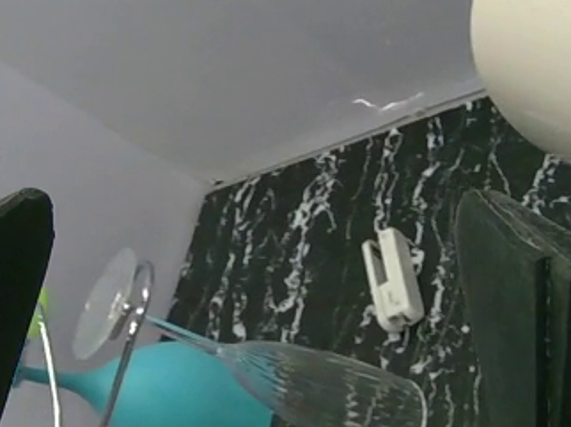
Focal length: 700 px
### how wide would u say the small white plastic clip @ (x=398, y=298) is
Approximately 1.7in.

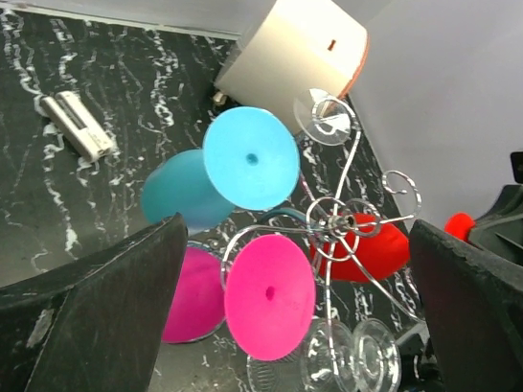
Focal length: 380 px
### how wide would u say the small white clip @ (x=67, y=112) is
Approximately 1.7in.

